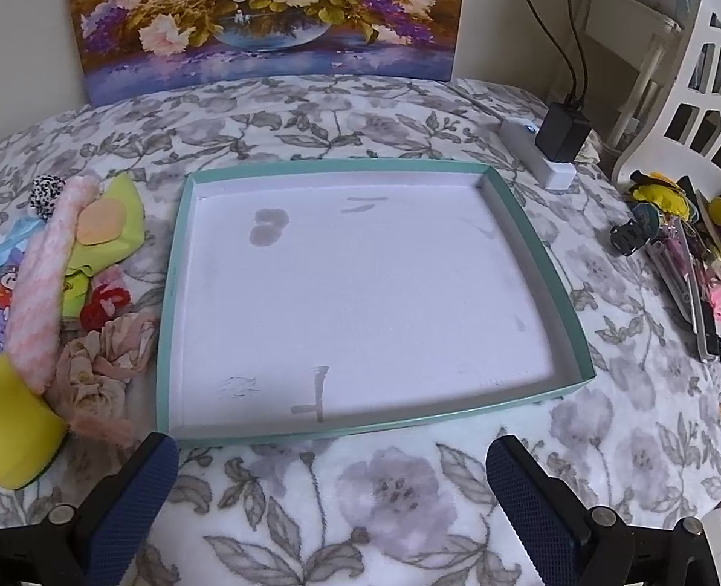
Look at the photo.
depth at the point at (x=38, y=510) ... 0.15 m
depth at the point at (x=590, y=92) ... 0.62 m
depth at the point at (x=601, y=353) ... 0.28 m
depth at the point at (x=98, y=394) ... 0.18 m
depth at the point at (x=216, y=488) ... 0.19 m
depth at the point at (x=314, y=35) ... 0.46 m
